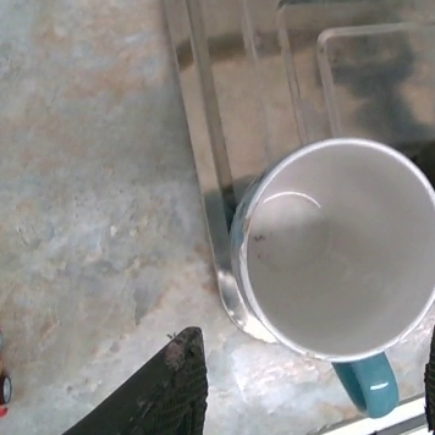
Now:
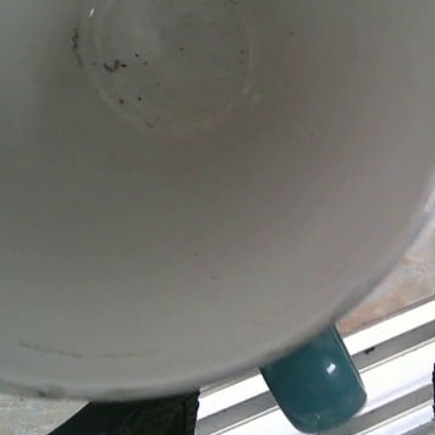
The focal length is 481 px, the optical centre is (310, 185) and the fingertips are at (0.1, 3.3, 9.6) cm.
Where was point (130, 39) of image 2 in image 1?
[269, 225]
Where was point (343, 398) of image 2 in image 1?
[384, 401]
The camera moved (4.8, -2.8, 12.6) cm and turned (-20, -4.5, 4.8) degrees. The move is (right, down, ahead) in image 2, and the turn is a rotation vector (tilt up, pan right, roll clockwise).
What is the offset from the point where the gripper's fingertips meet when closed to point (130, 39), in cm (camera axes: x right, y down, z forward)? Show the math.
In image 1: (269, 225)
Lens distortion: small
Corrected for the turn = (269, 225) rotated by (20, 4.5, -4.8) degrees = (303, 56)
Parallax in x = 303 − 130 = 173 px
Pixels from centre = 303 − 310 = -7 px
Depth = (focal length × move right − pixels from centre × move ahead) ÷ parallax = (481 × 4.8 − (-7) × 12.6) ÷ 173 = (2308.8 − (-88.2)) ÷ 173 = 2397 ÷ 173 = 13.9 cm
Right of the camera = (x − centre x) × depth ÷ focal length = (130 − 310) × 13.9 ÷ 481 = -5.2 cm
Down from the camera = (y − centre y) × depth ÷ focal length = (39 − 185) × 13.9 ÷ 481 = -4.2 cm
From the fingertips = (right, down, depth) − fingertips = (-5.2, -4.2, 13.9) − (0.1, 3.3, 9.6) = (-5.3, -7.5, 4.3) cm
Would closing now pinch that exact spot? no
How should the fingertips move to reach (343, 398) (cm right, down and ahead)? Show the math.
In image 1: (384, 401)
Lens distortion: small
Corrected for the turn = (384, 401) rotated by (20, 4.5, -4.8) degrees = (426, 214)
Parallax in y = 214 − 398 = -184 px
Pixels from centre = 214 − 185 = 29 px
Depth = (focal length × move down − pixels from centre × move ahead) ÷ parallax = (481 × (-2.8) − 29 × 12.6) ÷ (-184) = (-1346.8 − 365.4) ÷ (-184) = -1712.2 ÷ (-184) = 9.3 cm
Right of the camera = (x − centre x) × depth ÷ focal length = (343 − 310) × 9.3 ÷ 481 = 0.6 cm
Down from the camera = (y − centre y) × depth ÷ focal length = (398 − 185) × 9.3 ÷ 481 = 4.1 cm
From the fingertips = (right, down, depth) − fingertips = (0.6, 4.1, 9.3) − (0.1, 3.3, 9.6) = (0.5, 0.8, -0.3) cm
Would closing now pinch that exact spot? yes
